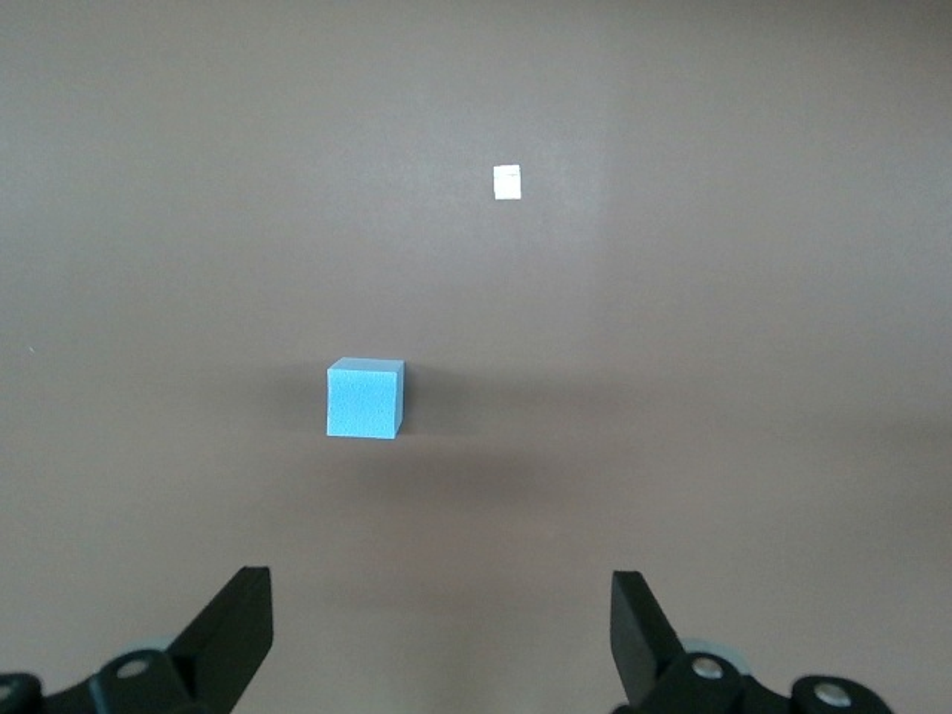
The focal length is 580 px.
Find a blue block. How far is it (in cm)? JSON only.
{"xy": [365, 387], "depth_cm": 49.8}
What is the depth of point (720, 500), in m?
0.590
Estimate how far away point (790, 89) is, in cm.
52.0
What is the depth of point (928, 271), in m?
0.553
